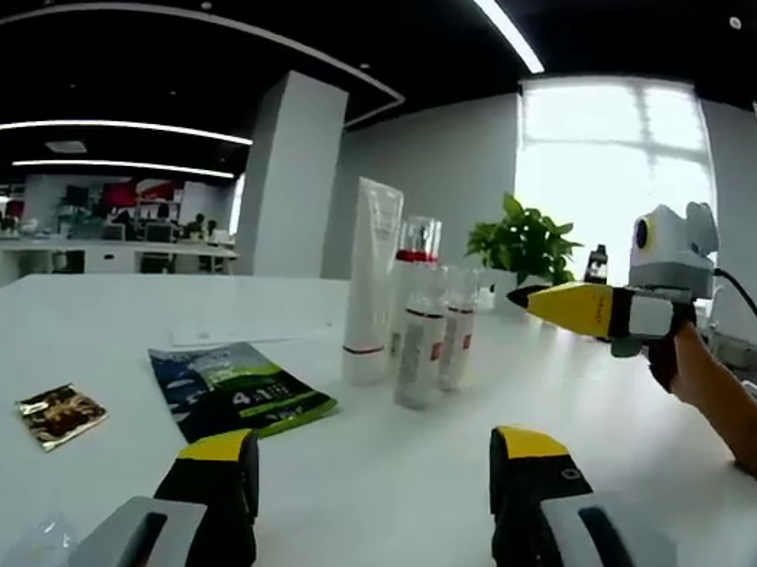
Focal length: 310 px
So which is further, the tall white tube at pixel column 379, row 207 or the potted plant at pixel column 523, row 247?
I'd go with the potted plant.

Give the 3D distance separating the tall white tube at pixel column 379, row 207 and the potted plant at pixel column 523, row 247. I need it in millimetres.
I'd say 706 millimetres.

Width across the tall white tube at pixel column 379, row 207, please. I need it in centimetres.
I'd say 3.5 centimetres.

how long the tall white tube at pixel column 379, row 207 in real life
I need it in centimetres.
About 18.3 centimetres, I think.

